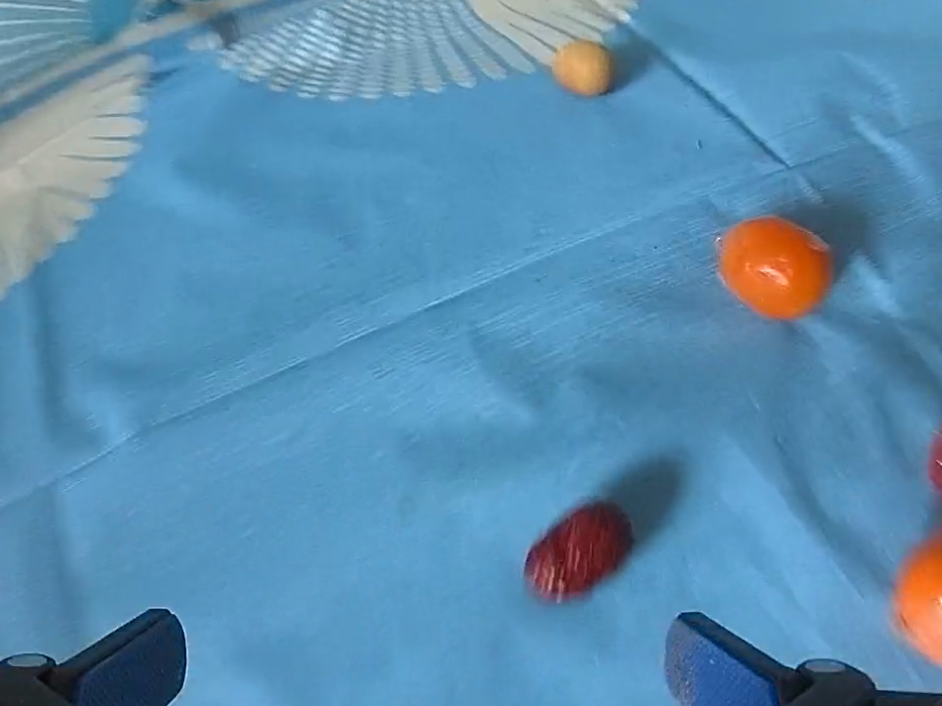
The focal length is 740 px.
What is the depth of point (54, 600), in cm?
22.6
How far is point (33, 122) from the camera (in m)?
0.338
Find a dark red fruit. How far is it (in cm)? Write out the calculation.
Location: (586, 545)
Endpoints: (532, 588), (626, 516)
Span in the image = √((626 - 532)² + (588 - 516)²) = 118 px
True span ≈ 3.3 cm
Depth = focal length · true span / span in the image = 740 · 3.3 / 118 = 20.7 cm
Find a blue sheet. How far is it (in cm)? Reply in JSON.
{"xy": [327, 353], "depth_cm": 25.5}
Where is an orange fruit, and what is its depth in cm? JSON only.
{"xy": [773, 263], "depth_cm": 22.4}
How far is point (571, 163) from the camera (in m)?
0.282
